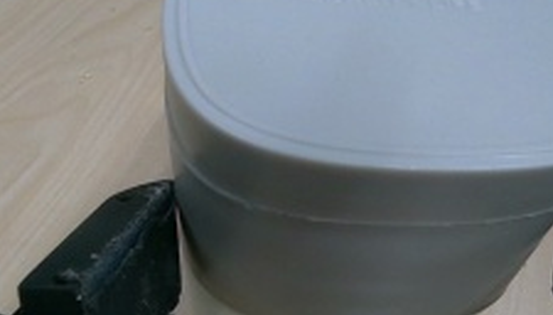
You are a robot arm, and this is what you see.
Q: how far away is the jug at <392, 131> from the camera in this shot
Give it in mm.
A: About 75 millimetres from the camera.
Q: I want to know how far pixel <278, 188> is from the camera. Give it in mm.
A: It's about 69 millimetres away.
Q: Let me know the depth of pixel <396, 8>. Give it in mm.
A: It's 97 millimetres away.
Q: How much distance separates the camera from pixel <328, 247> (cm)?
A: Roughly 7.0 centimetres.
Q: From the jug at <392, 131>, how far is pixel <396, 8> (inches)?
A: They're about 1.3 inches apart.
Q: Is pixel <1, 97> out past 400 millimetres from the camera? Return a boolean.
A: False
